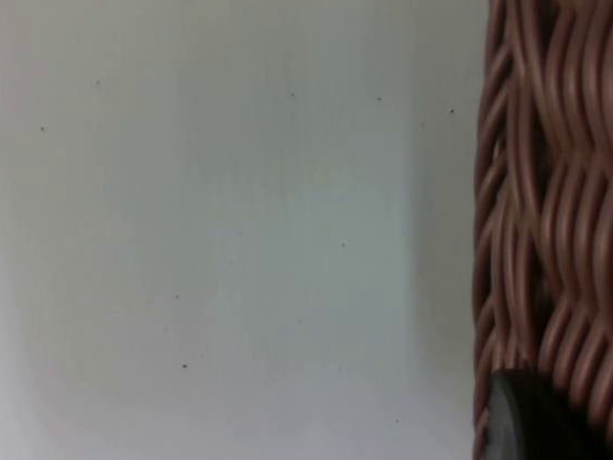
The surface at <19, 300> is at a depth of 21 cm.
The range from the camera to the surface at <442, 356> is 28 cm.
The surface at <315, 318> lies at roughly 26 cm from the camera.
Along the camera's viewing axis, the surface at <61, 98> is 20 cm out.
Going straight from the surface at <315, 318> to the surface at <19, 300> covers 10 cm.
The estimated distance from the surface at <442, 356> to the surface at <351, 349> is 4 cm.
The range from the camera to the surface at <356, 131> is 25 cm.
The surface at <351, 349> sits 27 cm from the camera.
